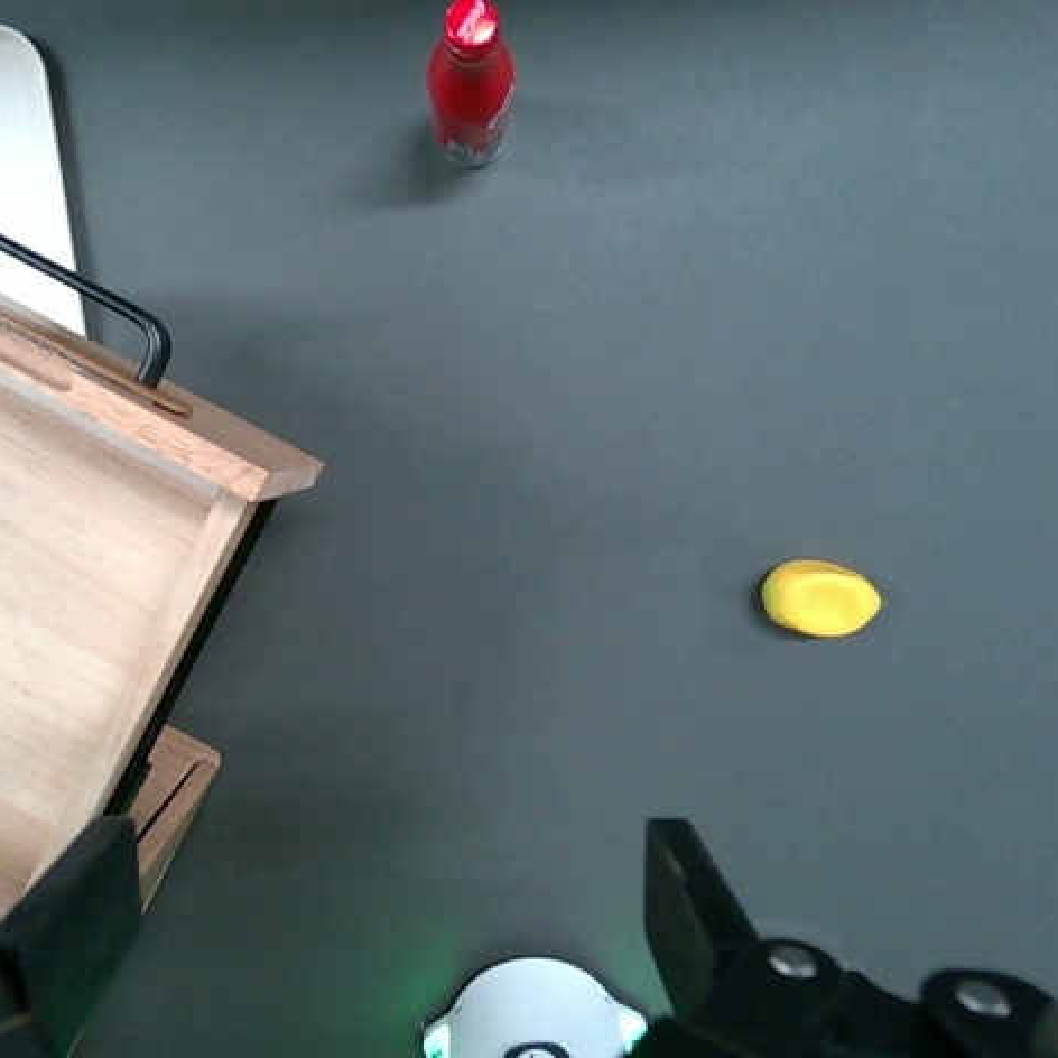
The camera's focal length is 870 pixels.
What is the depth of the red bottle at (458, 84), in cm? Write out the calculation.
Physical span ≈ 5.2 cm
Endpoints: (427, 84), (514, 84)
Span in the image = 514 - 427 = 87 px
Distance from the camera = focal length · physical span / span in the image = 870 · 5.2 / 87 = 52.0 cm
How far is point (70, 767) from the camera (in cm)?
48.2
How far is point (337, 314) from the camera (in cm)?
64.7
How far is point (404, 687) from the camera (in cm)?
69.4
